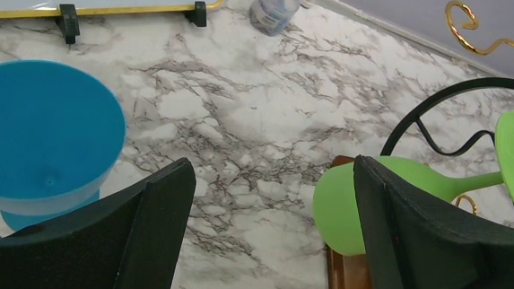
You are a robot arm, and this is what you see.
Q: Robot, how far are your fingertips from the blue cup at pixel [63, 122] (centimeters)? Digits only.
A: 18.0
